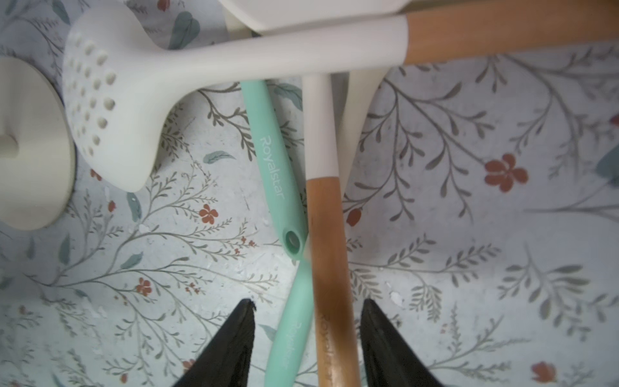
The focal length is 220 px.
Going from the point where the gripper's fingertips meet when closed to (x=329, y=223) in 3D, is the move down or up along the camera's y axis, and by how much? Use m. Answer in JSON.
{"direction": "up", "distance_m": 0.035}

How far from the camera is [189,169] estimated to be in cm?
15.7

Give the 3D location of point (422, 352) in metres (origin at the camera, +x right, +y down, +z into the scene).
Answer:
(0.072, 0.096, 0.136)

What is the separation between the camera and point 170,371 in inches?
7.31

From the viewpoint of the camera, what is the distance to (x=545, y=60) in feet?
0.35

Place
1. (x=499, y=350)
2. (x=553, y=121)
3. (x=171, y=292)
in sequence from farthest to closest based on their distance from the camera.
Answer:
(x=171, y=292) → (x=499, y=350) → (x=553, y=121)

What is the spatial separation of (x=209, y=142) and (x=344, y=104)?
3.71 inches

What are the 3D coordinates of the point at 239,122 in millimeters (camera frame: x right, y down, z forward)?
(-45, -41, 144)

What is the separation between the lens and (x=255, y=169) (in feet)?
0.48

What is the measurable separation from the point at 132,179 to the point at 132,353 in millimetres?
162

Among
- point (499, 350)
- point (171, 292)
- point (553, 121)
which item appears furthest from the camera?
point (171, 292)

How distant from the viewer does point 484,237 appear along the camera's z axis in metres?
0.12

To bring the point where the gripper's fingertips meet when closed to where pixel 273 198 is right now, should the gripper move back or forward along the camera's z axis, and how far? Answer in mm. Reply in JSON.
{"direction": "forward", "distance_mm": 35}

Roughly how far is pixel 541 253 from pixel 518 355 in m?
0.06

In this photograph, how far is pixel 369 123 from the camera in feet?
0.41

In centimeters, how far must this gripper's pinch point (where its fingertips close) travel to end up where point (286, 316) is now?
5.6

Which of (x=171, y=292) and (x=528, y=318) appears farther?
(x=171, y=292)

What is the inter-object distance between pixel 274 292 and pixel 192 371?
0.10m

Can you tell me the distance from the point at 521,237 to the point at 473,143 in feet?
0.18

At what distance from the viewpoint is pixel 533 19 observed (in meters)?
0.08

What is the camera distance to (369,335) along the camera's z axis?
0.252ft

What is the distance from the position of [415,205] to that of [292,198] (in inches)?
2.85

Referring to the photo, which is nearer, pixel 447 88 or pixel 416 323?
pixel 447 88

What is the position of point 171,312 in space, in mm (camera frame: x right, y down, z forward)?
(-111, 95, 178)

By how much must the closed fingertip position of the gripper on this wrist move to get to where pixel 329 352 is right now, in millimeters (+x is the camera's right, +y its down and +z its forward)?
(10, 21, 7)

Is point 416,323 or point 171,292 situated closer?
point 416,323

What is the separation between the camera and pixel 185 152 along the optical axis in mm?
156
